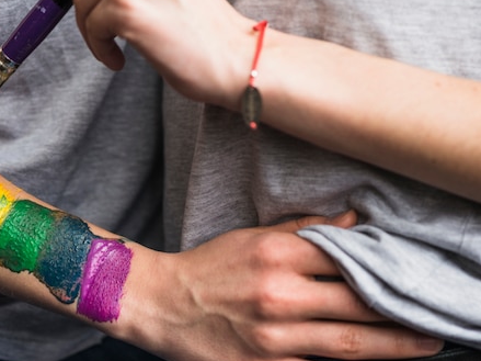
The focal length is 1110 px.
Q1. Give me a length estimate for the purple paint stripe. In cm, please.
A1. 4.7

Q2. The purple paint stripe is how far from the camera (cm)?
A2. 63.1

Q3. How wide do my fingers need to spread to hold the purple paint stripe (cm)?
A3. 2.4

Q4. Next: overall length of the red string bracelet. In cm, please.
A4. 5.5

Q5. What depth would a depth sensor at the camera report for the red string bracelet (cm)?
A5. 56.8

